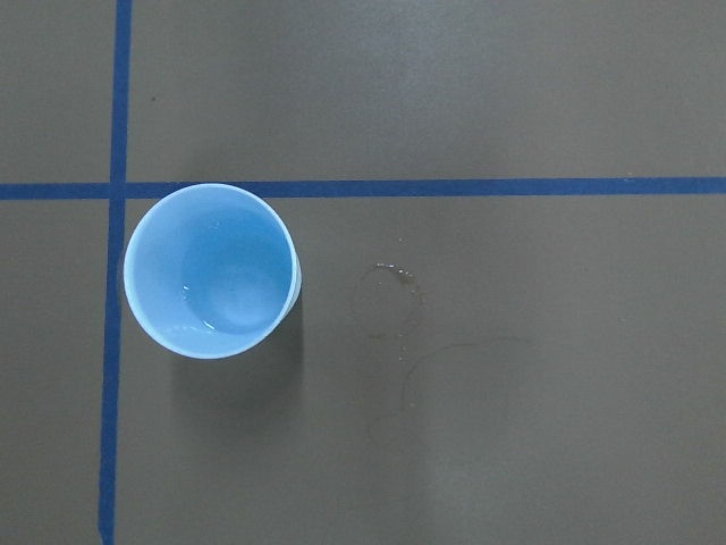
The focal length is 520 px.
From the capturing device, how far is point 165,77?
0.320m

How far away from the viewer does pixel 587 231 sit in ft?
1.017

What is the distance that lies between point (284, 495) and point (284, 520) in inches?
0.56

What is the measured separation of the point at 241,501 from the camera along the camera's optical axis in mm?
304

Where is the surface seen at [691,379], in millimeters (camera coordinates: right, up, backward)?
(191, -64, -304)

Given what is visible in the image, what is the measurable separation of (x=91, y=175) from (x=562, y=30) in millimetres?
299

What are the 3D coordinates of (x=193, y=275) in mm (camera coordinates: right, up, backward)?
(-98, -3, -301)

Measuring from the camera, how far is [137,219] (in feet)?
1.034

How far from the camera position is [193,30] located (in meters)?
0.322

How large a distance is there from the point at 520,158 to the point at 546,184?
0.072ft

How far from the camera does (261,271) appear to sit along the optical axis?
0.309 metres

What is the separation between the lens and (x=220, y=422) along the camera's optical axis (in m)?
0.307

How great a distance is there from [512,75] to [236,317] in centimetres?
22.0

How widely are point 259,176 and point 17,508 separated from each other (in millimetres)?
242

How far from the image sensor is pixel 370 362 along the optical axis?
1.010 ft

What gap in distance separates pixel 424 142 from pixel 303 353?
0.477 ft

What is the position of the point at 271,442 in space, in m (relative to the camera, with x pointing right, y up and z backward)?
(-0.054, -0.100, -0.306)

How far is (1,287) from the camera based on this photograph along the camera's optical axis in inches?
12.35
